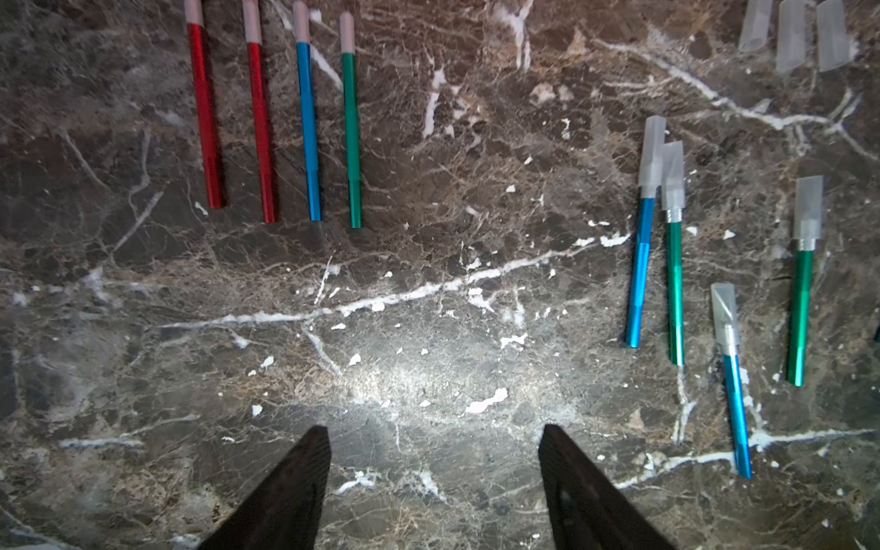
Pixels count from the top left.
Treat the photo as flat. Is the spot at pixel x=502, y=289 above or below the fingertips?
above
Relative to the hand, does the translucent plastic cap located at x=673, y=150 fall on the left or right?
right
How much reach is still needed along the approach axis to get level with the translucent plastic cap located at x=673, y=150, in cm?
14.6 cm
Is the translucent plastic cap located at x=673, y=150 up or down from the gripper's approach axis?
up
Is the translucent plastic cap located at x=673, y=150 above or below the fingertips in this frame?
above
